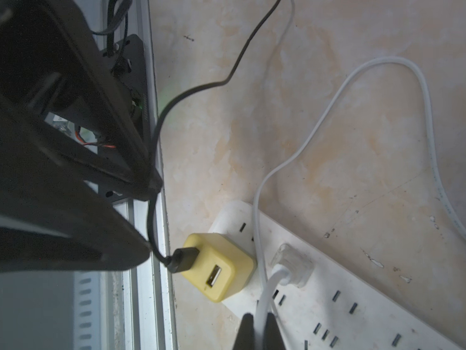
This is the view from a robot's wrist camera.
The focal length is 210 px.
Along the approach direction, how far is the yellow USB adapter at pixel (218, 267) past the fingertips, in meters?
0.036 m
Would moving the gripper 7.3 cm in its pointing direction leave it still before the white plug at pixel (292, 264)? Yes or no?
no
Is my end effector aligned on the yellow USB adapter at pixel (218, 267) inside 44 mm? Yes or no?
yes
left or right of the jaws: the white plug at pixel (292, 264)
right
